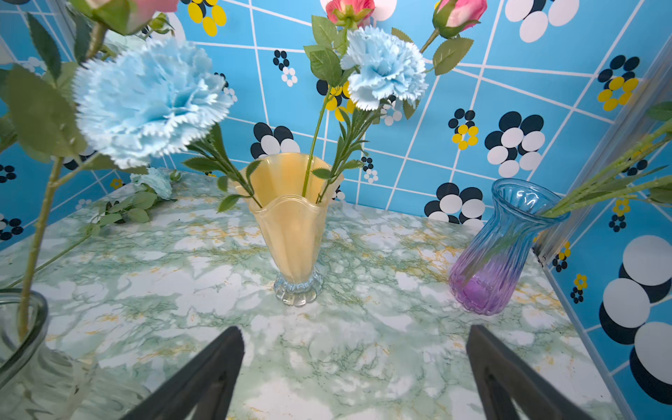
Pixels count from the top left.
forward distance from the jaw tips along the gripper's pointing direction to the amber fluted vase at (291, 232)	8.0 inches
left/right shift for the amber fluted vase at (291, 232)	left 3.1 inches
